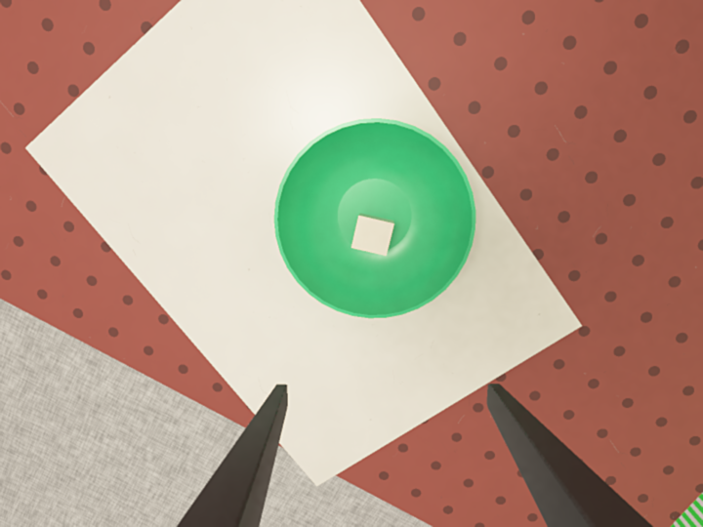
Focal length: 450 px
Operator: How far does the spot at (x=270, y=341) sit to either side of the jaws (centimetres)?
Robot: Left 9.0 cm.
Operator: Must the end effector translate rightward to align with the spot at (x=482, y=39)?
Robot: Yes.
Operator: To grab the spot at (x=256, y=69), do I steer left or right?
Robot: Left.
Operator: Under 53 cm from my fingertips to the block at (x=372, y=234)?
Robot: Yes.
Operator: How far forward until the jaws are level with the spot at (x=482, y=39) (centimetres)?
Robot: Approximately 28.2 cm.
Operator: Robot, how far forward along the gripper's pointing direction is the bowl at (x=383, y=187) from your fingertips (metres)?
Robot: Approximately 0.284 m.
